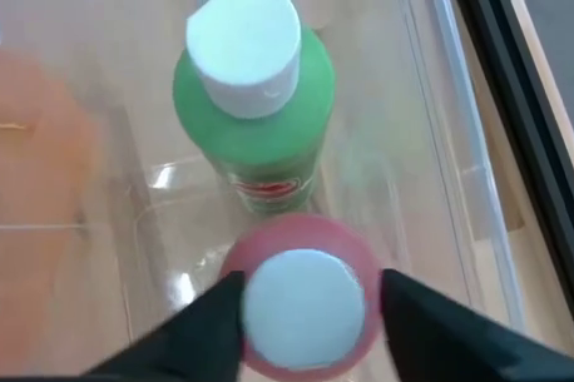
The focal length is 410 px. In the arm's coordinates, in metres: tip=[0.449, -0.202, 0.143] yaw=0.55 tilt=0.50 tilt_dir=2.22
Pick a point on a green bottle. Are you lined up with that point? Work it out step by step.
Green bottle: at (255, 73)
Going straight down, the gripper lands at: (322, 291)
Gap right in the picture ~ -0.016 m
Gap up in the picture ~ 0.050 m
Picture right, in the arm's axes = (cos(yaw), sin(yaw)) = (cos(0.55), sin(0.55)) = (0.853, 0.523)
Picture up, in the arm's axes = (-sin(yaw), cos(yaw)) = (-0.523, 0.853)
Move = gap right * picture right + gap up * picture up = -0.016 * (0.853, 0.523) + 0.050 * (-0.523, 0.853) = (-0.040, 0.034) m
Target = tip + move = (0.449, -0.202) + (-0.040, 0.034) = (0.409, -0.168) m
Length of the move = sqrt((-0.040)**2 + 0.034**2) = 0.052 m
Lined up (within 0.02 m)? 0.052 >= 0.02, so no
